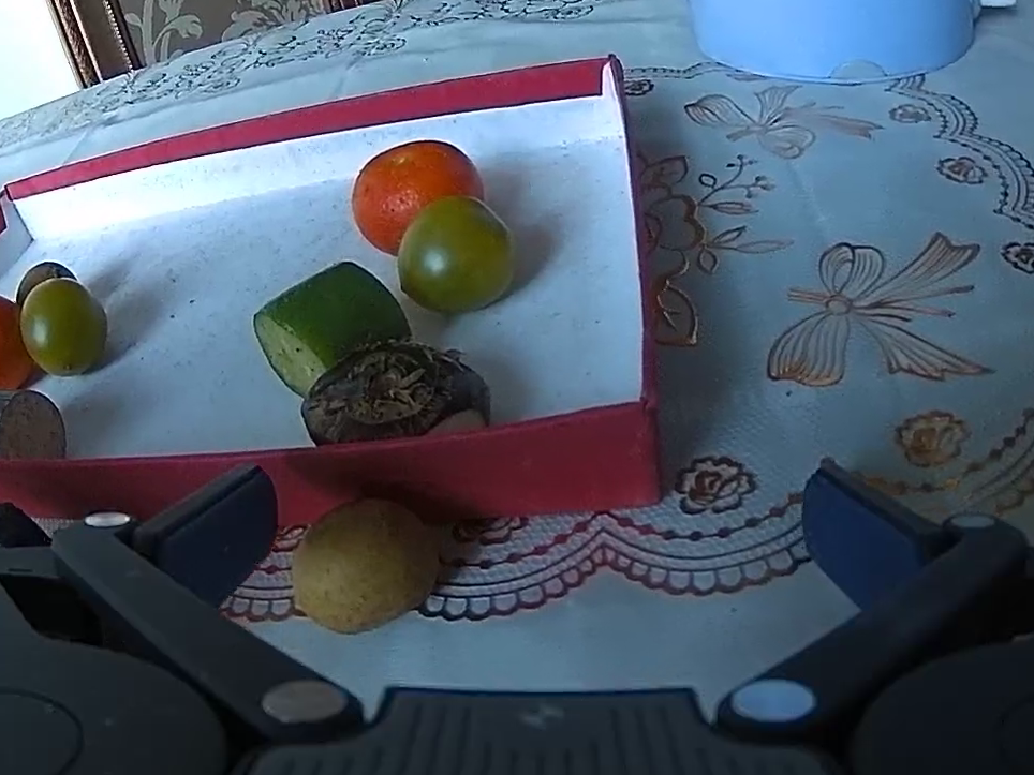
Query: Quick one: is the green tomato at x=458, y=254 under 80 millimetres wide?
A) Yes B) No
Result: A
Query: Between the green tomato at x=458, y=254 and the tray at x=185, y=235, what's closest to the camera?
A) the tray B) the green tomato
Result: B
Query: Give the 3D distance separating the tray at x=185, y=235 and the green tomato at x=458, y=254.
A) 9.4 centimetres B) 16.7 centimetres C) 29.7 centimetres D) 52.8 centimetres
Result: B
